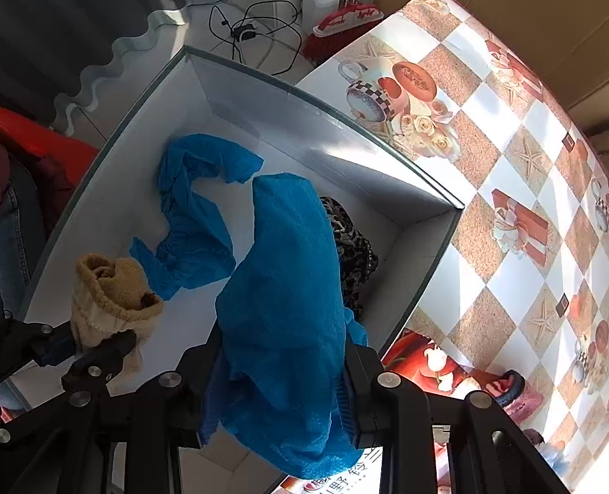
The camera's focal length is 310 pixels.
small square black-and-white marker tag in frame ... no
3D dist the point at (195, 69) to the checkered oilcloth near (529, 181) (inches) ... 13.3
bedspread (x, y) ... no bedspread in view
